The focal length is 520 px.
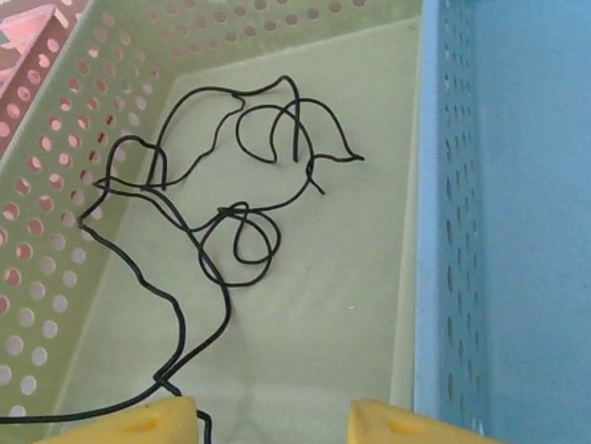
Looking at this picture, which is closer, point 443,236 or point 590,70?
point 443,236

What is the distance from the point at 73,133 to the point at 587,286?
26.5 cm

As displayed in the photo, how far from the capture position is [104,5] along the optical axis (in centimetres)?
32.4

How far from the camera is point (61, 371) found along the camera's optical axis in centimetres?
26.5

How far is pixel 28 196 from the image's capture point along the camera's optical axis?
0.861 feet

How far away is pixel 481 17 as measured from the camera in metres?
0.286

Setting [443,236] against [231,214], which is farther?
[231,214]

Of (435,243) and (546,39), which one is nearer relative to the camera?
(435,243)

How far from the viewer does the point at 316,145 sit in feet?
0.944

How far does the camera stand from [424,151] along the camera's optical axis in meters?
0.152

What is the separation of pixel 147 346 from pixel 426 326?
17.5 centimetres

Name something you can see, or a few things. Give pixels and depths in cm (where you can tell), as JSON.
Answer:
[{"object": "black cable", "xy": [182, 325]}, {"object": "green basket", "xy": [3, 264], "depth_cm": 24.5}]

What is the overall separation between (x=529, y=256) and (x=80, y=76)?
0.259 meters

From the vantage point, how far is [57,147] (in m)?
0.283

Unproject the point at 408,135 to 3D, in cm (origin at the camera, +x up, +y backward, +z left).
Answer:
(4.3, -26.6, -5.6)

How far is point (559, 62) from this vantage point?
252 mm

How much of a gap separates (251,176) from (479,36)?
14.1 centimetres

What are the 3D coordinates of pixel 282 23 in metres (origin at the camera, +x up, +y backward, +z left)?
(0.125, -0.332, 0.008)
